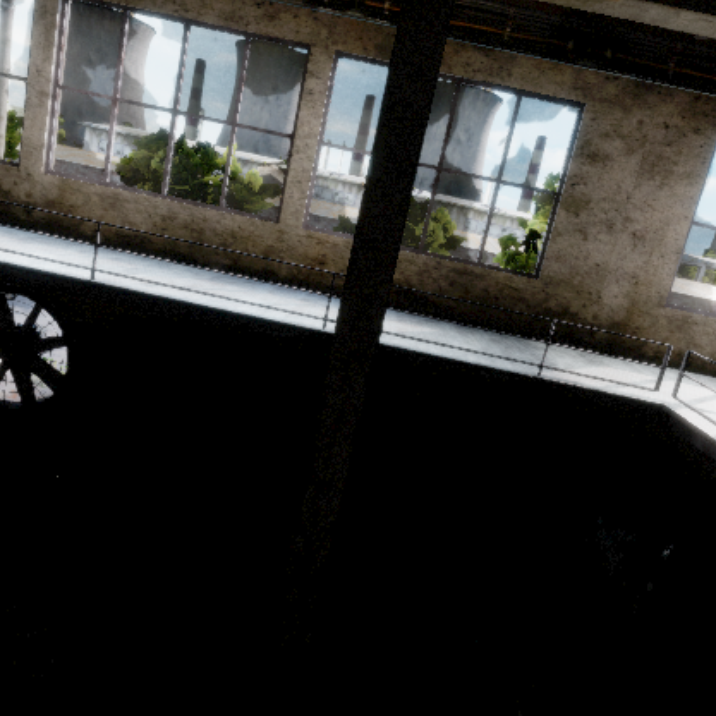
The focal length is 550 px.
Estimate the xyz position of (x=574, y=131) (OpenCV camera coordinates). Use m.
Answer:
(3.20, -3.39, 7.82)

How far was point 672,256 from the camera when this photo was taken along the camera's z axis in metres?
8.17

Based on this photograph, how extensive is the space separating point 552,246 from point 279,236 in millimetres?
4188

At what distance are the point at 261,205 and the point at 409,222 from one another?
21.2 ft

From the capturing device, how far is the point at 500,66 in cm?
758

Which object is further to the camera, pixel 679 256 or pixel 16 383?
pixel 16 383

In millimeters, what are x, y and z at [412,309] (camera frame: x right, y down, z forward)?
(858, -805, 8579)

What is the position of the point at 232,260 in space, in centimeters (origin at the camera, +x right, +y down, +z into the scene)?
(-197, -158, 851)

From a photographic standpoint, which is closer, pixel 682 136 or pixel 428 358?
pixel 428 358

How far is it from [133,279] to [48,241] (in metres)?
2.83

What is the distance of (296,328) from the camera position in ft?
20.3

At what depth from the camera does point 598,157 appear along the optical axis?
7.84 meters

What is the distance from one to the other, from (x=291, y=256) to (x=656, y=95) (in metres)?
5.86

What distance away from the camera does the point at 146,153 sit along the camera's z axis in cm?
2152

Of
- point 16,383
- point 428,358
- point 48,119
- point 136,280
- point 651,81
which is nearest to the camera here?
point 428,358

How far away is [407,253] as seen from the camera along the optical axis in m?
8.35

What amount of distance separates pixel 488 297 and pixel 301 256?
2981 mm

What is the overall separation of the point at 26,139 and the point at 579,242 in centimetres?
858

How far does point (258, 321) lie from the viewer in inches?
244

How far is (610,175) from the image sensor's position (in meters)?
7.90

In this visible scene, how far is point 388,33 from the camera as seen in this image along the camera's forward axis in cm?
753

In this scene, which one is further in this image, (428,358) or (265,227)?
(265,227)

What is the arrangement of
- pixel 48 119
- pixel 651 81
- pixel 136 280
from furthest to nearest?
pixel 48 119 → pixel 651 81 → pixel 136 280
